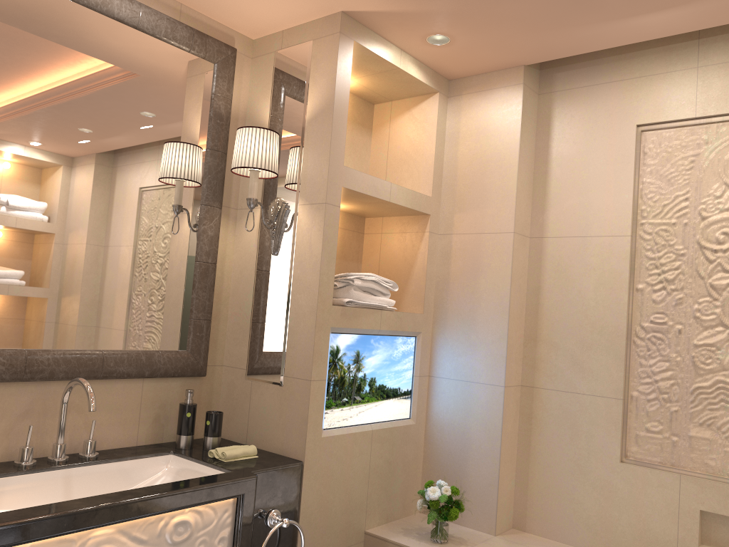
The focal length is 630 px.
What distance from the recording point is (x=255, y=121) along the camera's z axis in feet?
8.49

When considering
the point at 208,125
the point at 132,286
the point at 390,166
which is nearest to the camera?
the point at 132,286

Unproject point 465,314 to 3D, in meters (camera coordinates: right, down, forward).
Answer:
(0.44, 0.18, 2.74)

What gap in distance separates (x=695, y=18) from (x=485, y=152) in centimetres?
91

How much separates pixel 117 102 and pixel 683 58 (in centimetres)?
210

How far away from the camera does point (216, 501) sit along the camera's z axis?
1876mm

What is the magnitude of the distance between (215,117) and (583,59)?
1.56 m

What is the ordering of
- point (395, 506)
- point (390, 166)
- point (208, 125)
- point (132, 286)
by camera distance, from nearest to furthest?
point (132, 286) → point (208, 125) → point (395, 506) → point (390, 166)

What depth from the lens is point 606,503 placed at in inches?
96.1

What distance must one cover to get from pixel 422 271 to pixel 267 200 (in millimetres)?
774

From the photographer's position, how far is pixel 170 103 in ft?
7.63

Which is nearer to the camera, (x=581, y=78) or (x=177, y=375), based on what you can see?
(x=177, y=375)

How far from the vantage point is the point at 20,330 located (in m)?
1.93

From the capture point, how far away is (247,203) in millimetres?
2319

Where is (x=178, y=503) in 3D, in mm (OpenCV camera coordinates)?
(-520, 643, 1763)

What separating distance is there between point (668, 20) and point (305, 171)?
1392mm

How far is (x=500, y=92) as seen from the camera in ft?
9.01

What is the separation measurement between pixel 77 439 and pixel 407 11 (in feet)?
6.18

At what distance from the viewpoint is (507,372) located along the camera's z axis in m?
2.61

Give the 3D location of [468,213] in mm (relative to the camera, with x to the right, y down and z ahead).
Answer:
(457, -266, 2788)

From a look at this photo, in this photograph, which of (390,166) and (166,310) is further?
(390,166)

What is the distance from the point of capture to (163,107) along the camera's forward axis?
2.30m

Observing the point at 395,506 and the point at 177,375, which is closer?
the point at 177,375
